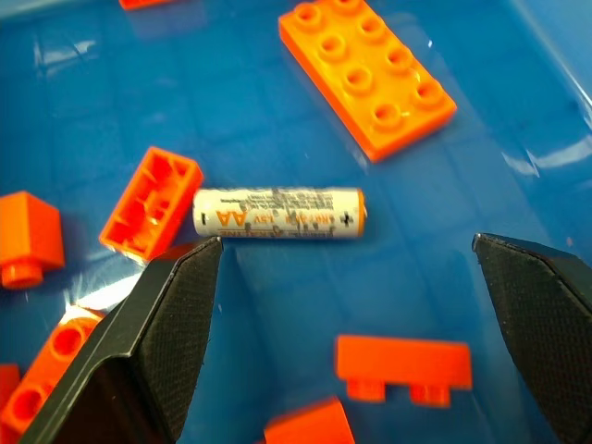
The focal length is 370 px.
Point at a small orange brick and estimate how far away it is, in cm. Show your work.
Position in the image: (148, 210)
Edges: (126, 254), (182, 156)
Span in the image = sqrt((182 - 126)^2 + (254 - 156)^2) = 113 px
Actual span: about 3.3 cm
Distance = focal length * actual span / span in the image = 370 * 3.3 / 113 = 10.8 cm
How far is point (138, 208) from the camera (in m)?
0.109
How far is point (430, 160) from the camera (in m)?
0.122
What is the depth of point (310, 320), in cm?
10.5
